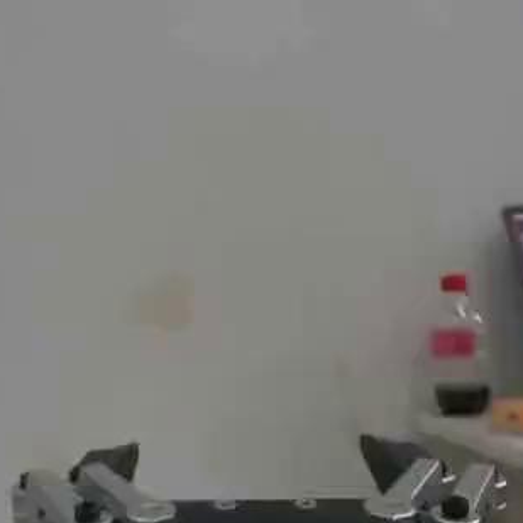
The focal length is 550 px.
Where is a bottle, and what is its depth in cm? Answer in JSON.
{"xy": [456, 339], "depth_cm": 64.7}
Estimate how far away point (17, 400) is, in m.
0.610
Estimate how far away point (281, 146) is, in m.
0.679
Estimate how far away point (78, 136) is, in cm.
62.5
